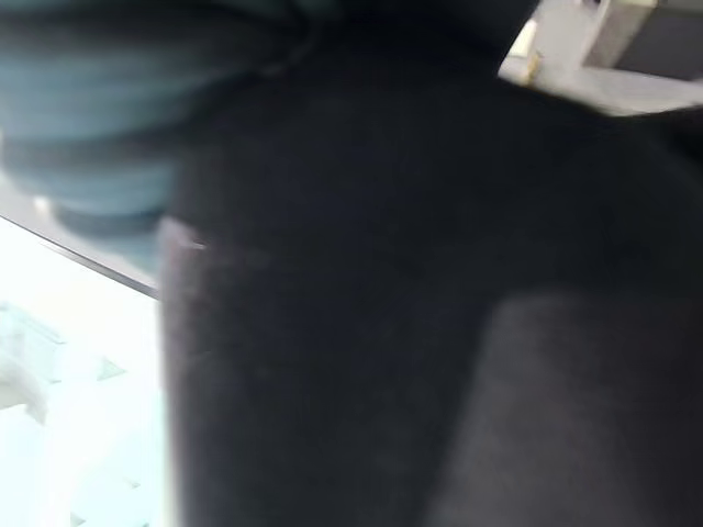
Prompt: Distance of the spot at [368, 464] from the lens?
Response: approx. 7.3 cm

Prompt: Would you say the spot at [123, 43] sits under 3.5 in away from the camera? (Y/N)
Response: Y

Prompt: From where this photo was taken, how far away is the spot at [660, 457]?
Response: approx. 7.0 cm

